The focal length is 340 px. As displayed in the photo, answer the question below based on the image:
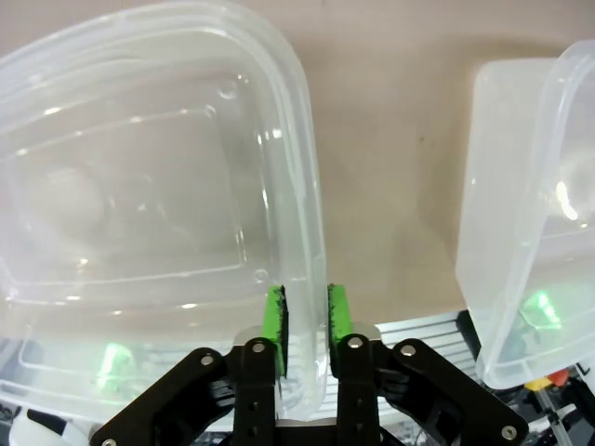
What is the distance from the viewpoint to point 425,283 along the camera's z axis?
25.1 cm

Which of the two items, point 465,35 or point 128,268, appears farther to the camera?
point 128,268

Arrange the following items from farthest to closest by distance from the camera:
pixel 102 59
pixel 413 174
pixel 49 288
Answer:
pixel 49 288, pixel 413 174, pixel 102 59

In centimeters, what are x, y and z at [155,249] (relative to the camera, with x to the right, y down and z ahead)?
(-10.0, 1.4, 22.3)

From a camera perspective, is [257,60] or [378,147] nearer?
[257,60]

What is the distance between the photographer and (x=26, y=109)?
0.537ft

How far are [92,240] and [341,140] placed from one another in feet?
0.618

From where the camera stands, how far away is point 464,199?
0.706 feet

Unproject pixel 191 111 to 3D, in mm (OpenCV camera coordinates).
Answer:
(-61, -67, 179)

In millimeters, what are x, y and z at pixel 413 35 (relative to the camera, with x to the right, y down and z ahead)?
(65, -110, 163)

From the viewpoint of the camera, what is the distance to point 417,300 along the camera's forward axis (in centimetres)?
26.1

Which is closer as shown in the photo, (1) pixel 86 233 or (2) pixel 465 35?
(2) pixel 465 35

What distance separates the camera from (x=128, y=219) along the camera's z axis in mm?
211

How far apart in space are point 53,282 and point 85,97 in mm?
162

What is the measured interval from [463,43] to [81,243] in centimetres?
29.4

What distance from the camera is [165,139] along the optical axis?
186mm

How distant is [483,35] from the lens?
16.1 centimetres

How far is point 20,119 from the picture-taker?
16.7 centimetres

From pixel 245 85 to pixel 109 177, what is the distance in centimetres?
10.7

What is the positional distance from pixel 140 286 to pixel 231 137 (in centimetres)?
13.6

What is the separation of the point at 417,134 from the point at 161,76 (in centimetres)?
15.5

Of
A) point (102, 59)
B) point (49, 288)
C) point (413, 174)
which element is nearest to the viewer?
point (102, 59)

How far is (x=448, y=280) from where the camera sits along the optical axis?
0.252 metres
